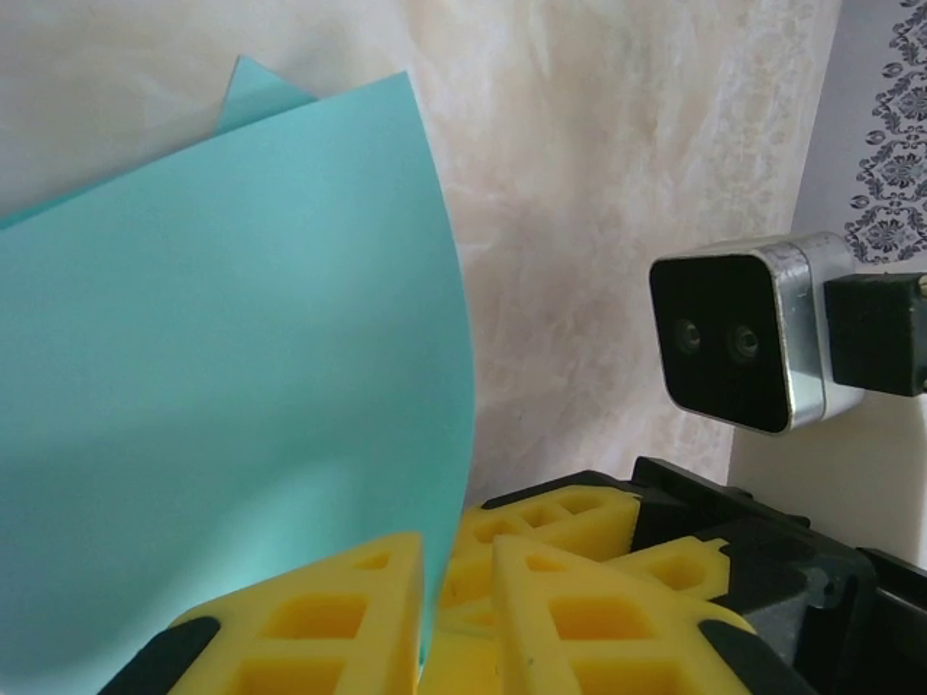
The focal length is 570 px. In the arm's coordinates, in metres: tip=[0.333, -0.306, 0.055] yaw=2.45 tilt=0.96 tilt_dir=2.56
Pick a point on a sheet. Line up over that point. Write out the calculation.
Sheet: at (219, 362)
Going straight down, the gripper lands at: (304, 482)
Gap right in the image ~ -0.013 m
Gap up in the image ~ 0.030 m
Image right, in the arm's axes = (cos(yaw), sin(yaw)) = (cos(2.45), sin(2.45)) = (-0.770, 0.638)
Image up, in the arm's axes = (-sin(yaw), cos(yaw)) = (-0.638, -0.770)
Move = gap right * image right + gap up * image up = -0.013 * (-0.770, 0.638) + 0.030 * (-0.638, -0.770) = (-0.009, -0.031) m
Goal = tip + move = (0.333, -0.306) + (-0.009, -0.031) = (0.324, -0.337) m
Distance to move = sqrt((-0.009)**2 + (-0.031)**2) = 0.032 m
Already lined up (within 0.02 m)? 0.032 >= 0.02, so no
